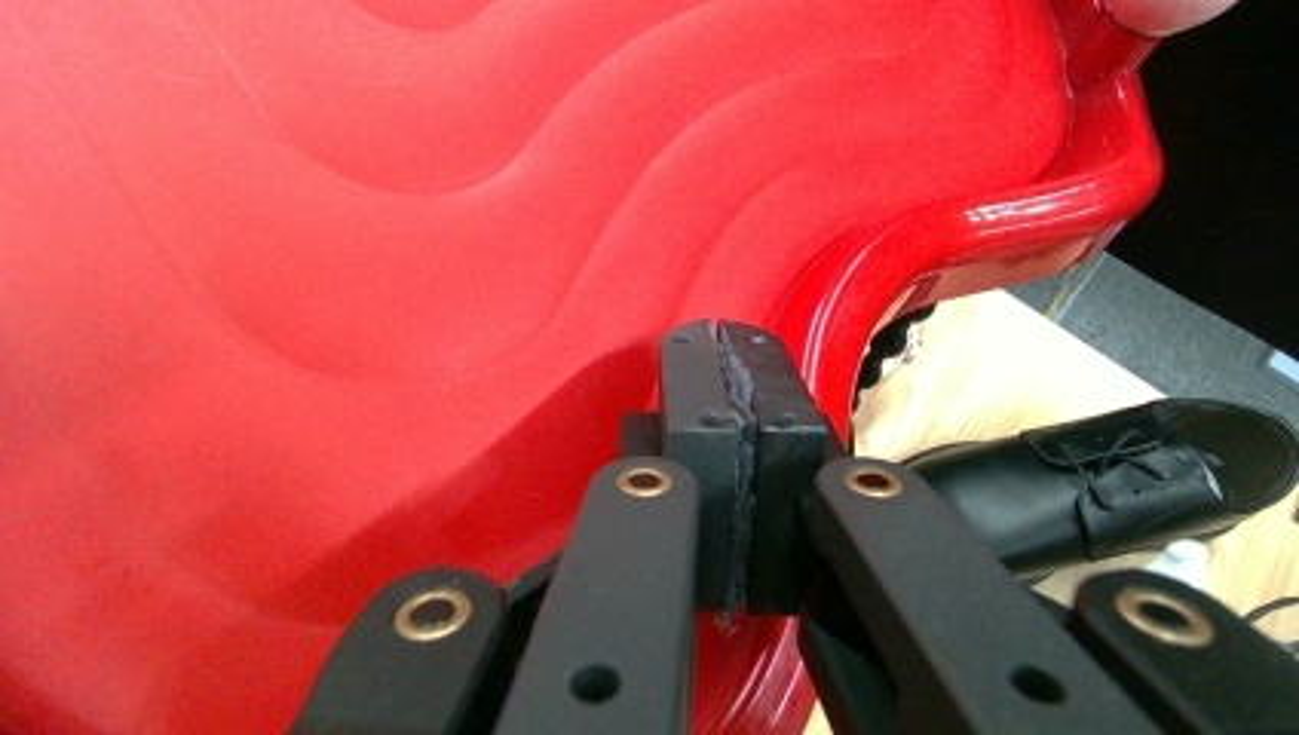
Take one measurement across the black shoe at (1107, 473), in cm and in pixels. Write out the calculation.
Actual size ≈ 8.5 cm
Opposite edges: (1096, 418), (1124, 552)
Size in the image = √((1124 − 1096)² + (552 − 418)²) = 137 px
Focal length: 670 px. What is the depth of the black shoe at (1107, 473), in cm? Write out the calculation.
Depth = focal length × actual size ÷ size in the image = 670 × 8.5 ÷ 137 = 41.6 cm
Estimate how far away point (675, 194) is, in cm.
14.5
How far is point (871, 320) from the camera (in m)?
0.138
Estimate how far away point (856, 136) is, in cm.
16.4
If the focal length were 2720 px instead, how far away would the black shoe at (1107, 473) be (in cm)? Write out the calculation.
Depth = focal length × actual size ÷ size in the image = 2720 × 8.5 ÷ 137 = 168.8 cm
